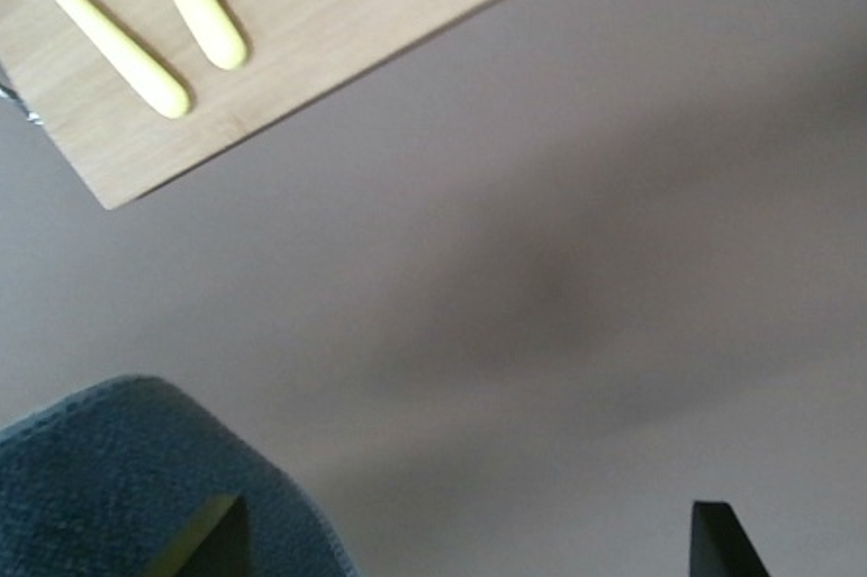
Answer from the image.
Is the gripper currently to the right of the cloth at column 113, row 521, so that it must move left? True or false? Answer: True.
